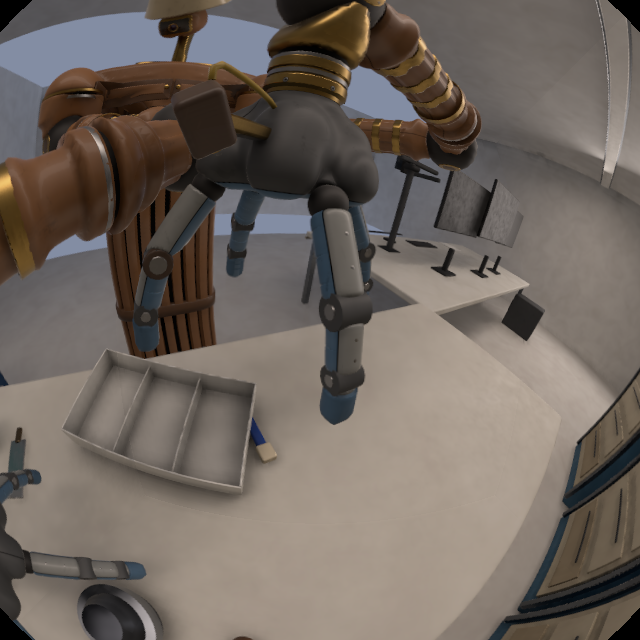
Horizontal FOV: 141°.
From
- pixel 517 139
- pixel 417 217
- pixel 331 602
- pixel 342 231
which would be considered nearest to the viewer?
pixel 342 231

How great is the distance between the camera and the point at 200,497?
0.932 feet

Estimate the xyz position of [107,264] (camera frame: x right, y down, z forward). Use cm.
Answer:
(-288.4, -75.3, 263.6)

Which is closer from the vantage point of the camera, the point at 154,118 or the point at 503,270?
the point at 154,118

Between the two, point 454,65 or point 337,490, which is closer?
point 337,490

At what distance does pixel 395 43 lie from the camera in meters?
0.117

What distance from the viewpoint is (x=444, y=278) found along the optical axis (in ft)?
6.609

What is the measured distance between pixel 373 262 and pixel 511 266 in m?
4.456

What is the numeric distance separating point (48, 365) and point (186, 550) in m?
2.189

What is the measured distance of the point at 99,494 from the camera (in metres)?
0.221

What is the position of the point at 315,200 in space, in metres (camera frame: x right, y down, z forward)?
(-0.002, -0.064, 0.129)

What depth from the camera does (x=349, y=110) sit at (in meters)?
5.477

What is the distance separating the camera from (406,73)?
15.6 cm

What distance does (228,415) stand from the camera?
399 mm

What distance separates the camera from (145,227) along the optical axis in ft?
1.896

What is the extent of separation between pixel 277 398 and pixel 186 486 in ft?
0.782

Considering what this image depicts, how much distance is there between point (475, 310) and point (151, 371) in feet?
14.062

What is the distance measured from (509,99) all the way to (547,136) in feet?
3.686

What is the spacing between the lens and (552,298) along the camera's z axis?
369.3 cm

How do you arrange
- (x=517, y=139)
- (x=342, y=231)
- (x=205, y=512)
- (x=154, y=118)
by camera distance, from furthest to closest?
1. (x=517, y=139)
2. (x=205, y=512)
3. (x=154, y=118)
4. (x=342, y=231)

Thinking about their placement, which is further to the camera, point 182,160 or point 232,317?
point 232,317

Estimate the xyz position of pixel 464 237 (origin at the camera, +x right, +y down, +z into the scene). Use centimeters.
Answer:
(336.5, -192.1, 518.8)

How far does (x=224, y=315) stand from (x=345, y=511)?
217.7 centimetres
